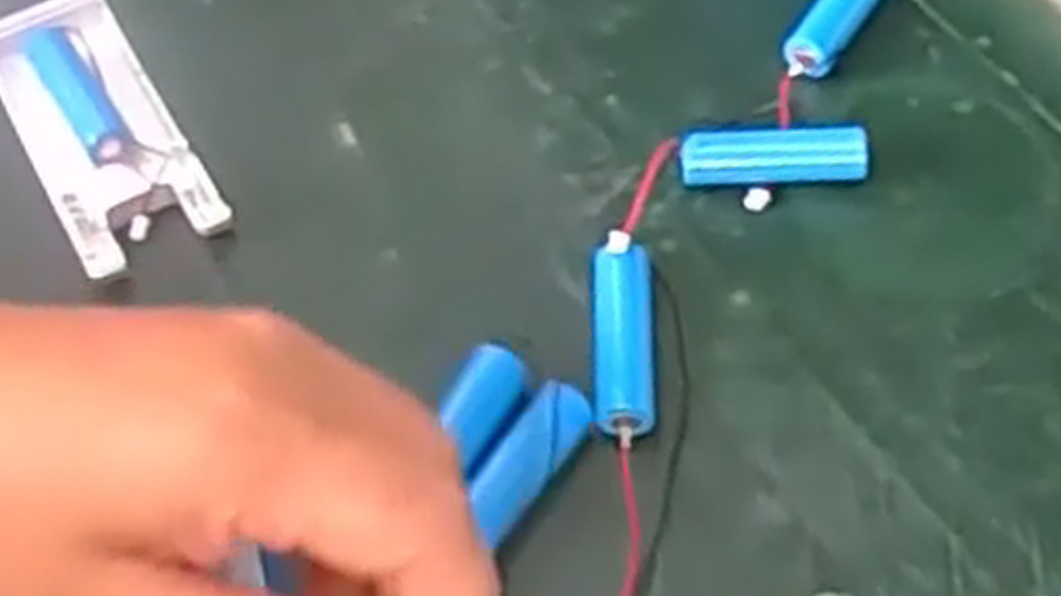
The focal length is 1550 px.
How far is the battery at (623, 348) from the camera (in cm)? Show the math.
Edge pixels: (624, 236), (623, 441)
True size ≈ 5.1 cm
Apparent size = √((624 - 623)² + (441 - 236)²) = 205 px
Distance = focal length × true size / apparent size = 1550 × 5.1 / 205 = 38.6 cm
